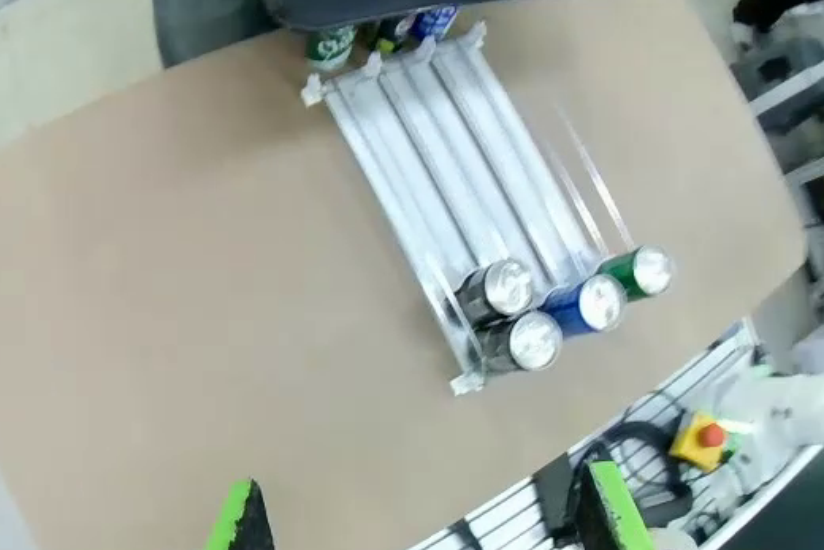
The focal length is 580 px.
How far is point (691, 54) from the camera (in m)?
0.771
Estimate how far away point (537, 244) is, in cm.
65.3
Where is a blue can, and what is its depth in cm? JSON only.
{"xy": [587, 308], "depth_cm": 50.7}
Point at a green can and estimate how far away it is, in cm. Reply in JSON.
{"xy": [645, 271], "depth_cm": 52.7}
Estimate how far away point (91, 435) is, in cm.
52.7
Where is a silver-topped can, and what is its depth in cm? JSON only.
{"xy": [498, 292], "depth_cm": 50.6}
